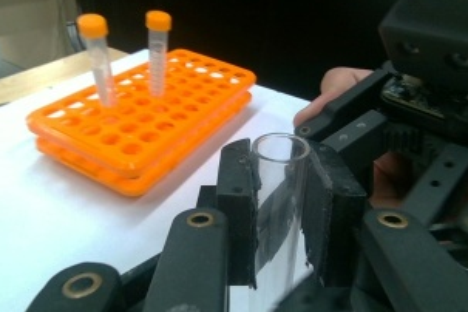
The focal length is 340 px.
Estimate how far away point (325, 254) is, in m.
0.081
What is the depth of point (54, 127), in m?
0.283
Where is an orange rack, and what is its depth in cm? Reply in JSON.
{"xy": [124, 142], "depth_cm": 28.1}
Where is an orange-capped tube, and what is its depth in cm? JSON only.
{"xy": [158, 19], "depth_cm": 29.7}
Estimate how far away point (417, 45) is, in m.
0.114
